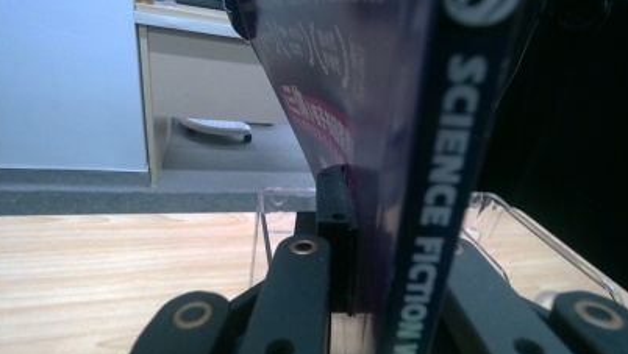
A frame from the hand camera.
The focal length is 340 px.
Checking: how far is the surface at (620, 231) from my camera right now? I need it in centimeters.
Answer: About 118.2 cm
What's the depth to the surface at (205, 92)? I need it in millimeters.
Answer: About 1412 mm
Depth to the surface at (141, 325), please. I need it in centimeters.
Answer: About 30.9 cm
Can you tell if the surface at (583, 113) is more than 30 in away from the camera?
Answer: Yep
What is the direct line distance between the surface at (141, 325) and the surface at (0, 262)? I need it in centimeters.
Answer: About 16.6 cm
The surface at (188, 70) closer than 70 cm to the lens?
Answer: Nope
